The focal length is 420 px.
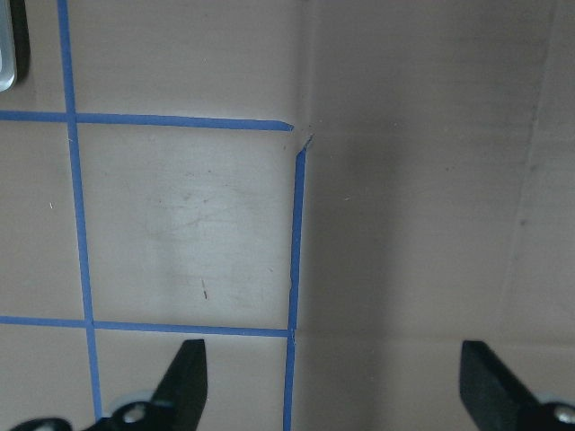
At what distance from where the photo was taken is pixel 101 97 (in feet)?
1.379

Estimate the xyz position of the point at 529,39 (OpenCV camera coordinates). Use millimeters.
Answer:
(226, -169, 404)

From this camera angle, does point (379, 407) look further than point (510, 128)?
Yes

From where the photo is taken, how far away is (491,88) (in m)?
0.416

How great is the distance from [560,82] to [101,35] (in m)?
0.453

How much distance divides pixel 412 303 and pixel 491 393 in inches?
15.01

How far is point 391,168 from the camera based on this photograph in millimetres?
438

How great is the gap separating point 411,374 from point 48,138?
0.485 meters

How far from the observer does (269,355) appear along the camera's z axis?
0.500 meters

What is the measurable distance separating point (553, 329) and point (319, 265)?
0.295 metres

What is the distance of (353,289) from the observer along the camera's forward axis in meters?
0.476

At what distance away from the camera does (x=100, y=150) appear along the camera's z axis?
0.435 meters

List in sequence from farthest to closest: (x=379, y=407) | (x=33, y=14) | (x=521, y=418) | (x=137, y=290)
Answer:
(x=379, y=407) → (x=137, y=290) → (x=33, y=14) → (x=521, y=418)

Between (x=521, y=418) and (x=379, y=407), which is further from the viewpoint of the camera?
(x=379, y=407)

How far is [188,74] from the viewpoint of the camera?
0.414 metres

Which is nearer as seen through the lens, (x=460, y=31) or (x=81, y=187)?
(x=460, y=31)

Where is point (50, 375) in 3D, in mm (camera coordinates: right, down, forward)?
(-298, 197, 511)

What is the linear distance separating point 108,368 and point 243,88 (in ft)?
1.211

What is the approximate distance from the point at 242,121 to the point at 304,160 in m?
0.074

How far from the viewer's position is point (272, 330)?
1.603 feet

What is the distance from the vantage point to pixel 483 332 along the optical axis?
0.502 meters

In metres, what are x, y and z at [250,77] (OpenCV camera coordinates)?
(-0.044, -0.135, 0.414)

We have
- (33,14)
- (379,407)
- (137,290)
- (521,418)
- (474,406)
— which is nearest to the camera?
(521,418)
